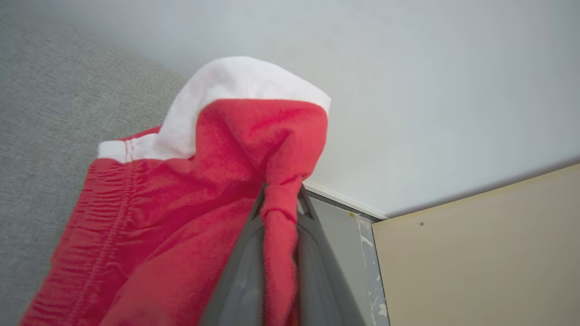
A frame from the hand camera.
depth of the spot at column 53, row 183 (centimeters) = 13.6
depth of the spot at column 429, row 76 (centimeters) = 36.8
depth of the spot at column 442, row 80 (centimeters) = 37.3
